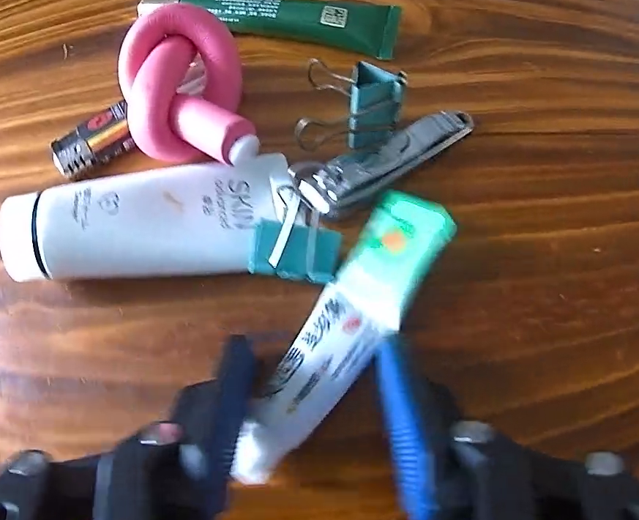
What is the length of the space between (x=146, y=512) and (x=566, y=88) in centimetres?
22.3

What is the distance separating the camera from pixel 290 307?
0.137 m

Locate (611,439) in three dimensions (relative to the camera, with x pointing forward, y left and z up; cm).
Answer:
(11.6, -9.5, -6.0)

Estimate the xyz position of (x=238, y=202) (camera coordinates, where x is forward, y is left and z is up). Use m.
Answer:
(0.142, 0.026, 0.018)

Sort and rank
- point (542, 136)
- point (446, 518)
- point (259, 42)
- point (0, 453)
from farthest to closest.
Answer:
point (259, 42), point (542, 136), point (0, 453), point (446, 518)

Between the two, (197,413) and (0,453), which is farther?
(0,453)

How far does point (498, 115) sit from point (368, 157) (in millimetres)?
68

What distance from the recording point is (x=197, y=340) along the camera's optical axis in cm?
13.3

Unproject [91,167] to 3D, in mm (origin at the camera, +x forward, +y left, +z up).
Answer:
(154, 87, 34)

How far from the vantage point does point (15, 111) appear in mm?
176

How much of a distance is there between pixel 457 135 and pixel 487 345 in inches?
3.07

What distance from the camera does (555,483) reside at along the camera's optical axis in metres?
0.067

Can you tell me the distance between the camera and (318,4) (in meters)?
0.174

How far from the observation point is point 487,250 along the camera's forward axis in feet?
0.476

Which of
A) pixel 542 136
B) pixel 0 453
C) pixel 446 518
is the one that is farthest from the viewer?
pixel 542 136

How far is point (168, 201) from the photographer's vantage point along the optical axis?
13.4 cm

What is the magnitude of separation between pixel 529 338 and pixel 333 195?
0.256 feet

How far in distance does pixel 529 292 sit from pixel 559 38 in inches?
6.03

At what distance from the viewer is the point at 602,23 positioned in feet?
0.676

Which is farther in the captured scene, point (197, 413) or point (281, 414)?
point (281, 414)

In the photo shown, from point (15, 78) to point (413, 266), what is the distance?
223 millimetres

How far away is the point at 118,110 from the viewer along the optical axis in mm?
159
